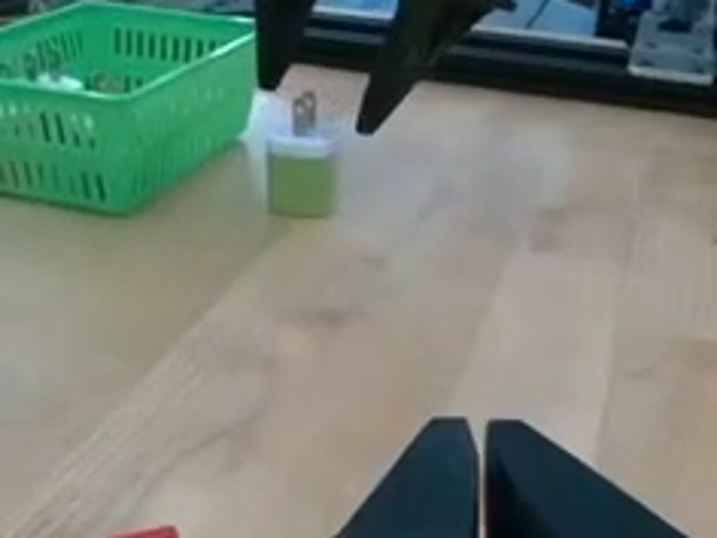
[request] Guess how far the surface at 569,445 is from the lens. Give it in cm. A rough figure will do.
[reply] 29 cm
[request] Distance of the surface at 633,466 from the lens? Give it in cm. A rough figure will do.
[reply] 28 cm
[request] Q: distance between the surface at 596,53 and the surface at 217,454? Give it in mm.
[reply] 447 mm
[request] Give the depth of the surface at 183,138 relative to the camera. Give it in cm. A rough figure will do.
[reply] 45 cm
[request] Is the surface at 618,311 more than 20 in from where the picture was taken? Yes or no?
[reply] no
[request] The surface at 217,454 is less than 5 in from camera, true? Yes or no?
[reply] no
